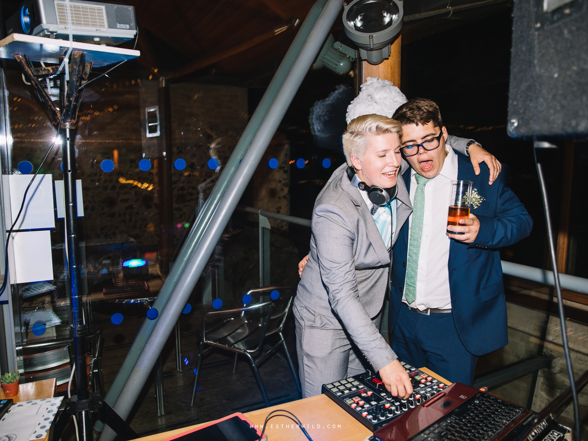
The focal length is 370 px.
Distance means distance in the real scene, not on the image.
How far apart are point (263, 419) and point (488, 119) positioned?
405cm

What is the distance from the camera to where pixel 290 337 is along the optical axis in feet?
13.2

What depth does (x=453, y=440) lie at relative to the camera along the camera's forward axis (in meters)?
0.87

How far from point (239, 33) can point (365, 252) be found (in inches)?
116

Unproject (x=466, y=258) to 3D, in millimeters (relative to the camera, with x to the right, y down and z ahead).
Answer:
(722, 158, 1549)

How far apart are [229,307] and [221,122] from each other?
1.92m

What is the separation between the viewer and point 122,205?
117 inches

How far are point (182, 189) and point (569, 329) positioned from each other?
11.1 feet

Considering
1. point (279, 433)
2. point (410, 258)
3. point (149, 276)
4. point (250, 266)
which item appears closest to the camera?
point (279, 433)

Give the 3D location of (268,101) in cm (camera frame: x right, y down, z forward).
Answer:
(-16, -71, 220)

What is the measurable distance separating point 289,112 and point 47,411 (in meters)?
3.93

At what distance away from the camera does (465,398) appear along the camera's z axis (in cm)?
103

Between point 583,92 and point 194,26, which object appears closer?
point 583,92

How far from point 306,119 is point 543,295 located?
3.21 metres

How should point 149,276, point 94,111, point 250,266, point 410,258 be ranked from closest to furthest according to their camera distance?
point 410,258
point 94,111
point 149,276
point 250,266

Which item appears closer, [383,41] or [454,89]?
[383,41]

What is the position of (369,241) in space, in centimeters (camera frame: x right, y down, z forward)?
(30, 9, 145)

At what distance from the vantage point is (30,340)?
238cm

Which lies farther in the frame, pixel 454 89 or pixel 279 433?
pixel 454 89

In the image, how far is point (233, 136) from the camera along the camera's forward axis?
148 inches

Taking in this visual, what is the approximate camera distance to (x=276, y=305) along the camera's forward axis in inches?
125

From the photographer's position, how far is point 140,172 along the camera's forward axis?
9.94ft

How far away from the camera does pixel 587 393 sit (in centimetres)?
257
